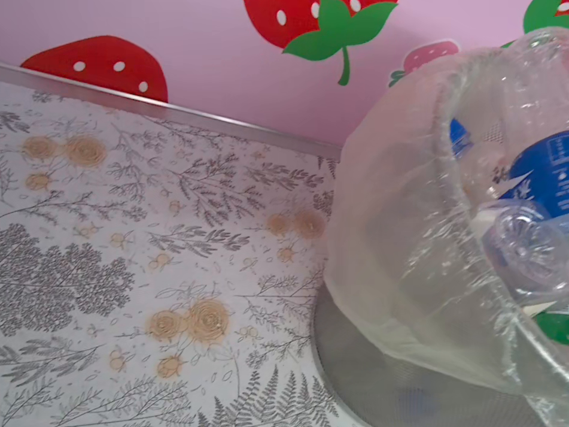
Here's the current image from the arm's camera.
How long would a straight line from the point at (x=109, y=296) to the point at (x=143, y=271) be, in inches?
I'd say 1.5 inches.

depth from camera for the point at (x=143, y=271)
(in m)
Approximately 0.432 meters.

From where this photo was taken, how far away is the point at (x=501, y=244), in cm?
Somewhere near 20.1 centimeters.

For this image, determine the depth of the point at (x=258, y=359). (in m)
The depth is 0.416 meters.

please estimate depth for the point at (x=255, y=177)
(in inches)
20.8 inches, roughly.

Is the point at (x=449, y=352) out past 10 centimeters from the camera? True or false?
True

